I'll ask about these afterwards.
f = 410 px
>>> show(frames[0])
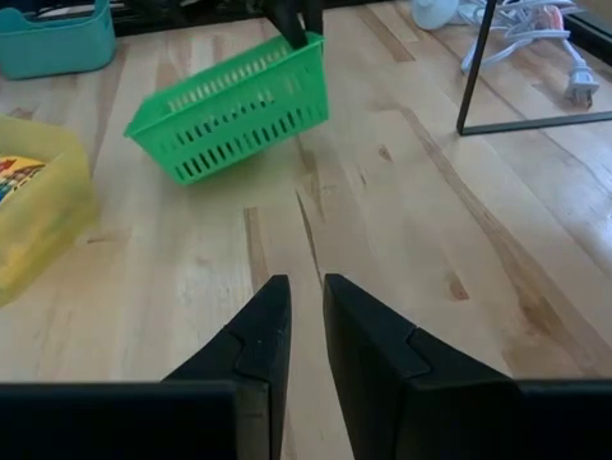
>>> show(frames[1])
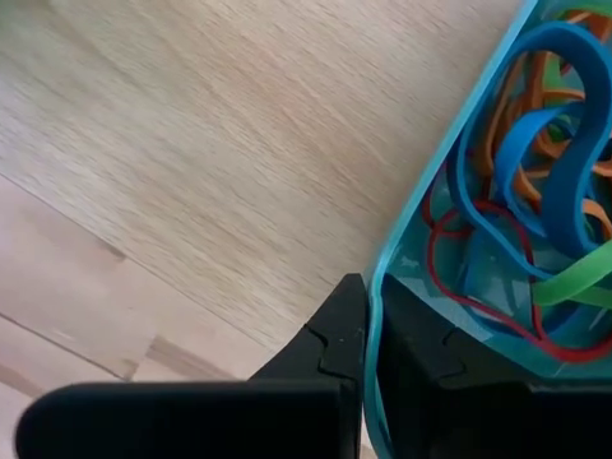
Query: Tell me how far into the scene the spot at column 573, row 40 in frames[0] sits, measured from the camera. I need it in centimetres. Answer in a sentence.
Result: Measured from the camera, the spot at column 573, row 40 in frames[0] is 50.9 cm away.
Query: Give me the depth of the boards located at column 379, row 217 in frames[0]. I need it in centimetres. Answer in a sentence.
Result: From where the picture was taken, the boards located at column 379, row 217 in frames[0] is about 31.4 cm away.
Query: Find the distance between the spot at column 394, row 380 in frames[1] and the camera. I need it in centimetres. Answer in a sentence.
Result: The depth of the spot at column 394, row 380 in frames[1] is 8.1 cm.
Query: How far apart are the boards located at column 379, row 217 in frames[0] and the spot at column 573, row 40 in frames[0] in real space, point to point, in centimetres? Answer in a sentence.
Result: A straight line from the boards located at column 379, row 217 in frames[0] to the spot at column 573, row 40 in frames[0] would be 38.8 cm long.
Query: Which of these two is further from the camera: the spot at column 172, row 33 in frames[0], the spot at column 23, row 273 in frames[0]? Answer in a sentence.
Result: Between the spot at column 23, row 273 in frames[0] and the spot at column 172, row 33 in frames[0], the one that lies farther from the camera is the spot at column 172, row 33 in frames[0].
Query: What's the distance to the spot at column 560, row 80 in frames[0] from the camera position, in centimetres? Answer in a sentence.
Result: Looking through the camera, the spot at column 560, row 80 in frames[0] is about 44.5 cm away.
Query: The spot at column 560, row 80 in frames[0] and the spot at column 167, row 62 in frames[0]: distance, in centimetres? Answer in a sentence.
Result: The spot at column 560, row 80 in frames[0] and the spot at column 167, row 62 in frames[0] are 44.8 cm apart.
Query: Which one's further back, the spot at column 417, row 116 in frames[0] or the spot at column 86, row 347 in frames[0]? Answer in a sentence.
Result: Between the spot at column 417, row 116 in frames[0] and the spot at column 86, row 347 in frames[0], the more distant from the lens is the spot at column 417, row 116 in frames[0].
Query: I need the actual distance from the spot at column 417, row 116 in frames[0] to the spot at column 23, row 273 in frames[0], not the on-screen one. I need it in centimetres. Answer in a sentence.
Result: Measured point to point, the spot at column 417, row 116 in frames[0] and the spot at column 23, row 273 in frames[0] are 35.7 cm apart.
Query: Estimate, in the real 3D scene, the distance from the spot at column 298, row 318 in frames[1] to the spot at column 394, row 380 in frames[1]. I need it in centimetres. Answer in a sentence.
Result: A string stretched from the spot at column 298, row 318 in frames[1] to the spot at column 394, row 380 in frames[1] would measure 21.8 cm.
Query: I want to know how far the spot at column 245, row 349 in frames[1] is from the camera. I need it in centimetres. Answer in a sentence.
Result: The distance from the camera to the spot at column 245, row 349 in frames[1] is 29.9 cm.
